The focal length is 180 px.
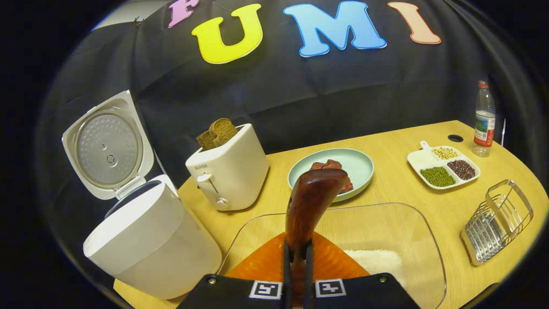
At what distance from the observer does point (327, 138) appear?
2.184 feet

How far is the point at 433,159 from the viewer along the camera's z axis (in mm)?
281

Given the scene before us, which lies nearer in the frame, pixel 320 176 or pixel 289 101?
pixel 320 176

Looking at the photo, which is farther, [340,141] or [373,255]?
[340,141]

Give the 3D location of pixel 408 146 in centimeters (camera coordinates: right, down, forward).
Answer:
(37.4, -2.8, 38.7)

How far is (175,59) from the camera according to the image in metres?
0.60

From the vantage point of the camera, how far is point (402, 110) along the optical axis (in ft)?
1.74

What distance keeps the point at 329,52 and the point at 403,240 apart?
649mm

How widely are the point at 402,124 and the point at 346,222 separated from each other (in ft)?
1.83

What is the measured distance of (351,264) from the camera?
78mm

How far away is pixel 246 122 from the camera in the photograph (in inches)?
27.47

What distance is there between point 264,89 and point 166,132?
572 millimetres

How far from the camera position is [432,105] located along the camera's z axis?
470 mm

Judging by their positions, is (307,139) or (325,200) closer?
(325,200)

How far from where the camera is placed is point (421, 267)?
0.395 feet

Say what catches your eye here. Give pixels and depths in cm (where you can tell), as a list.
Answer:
- wooden table [399,190]: 27.5 cm
- divided bean dish [442,159]: 26.1 cm
- wooden spoon [310,203]: 8.5 cm
- wire chopstick holder [497,215]
- white toaster [229,170]: 36.6 cm
- water bottle [483,118]

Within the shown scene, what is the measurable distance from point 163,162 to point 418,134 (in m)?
1.22

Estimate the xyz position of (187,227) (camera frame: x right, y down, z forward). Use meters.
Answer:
(-0.124, 0.111, 0.200)
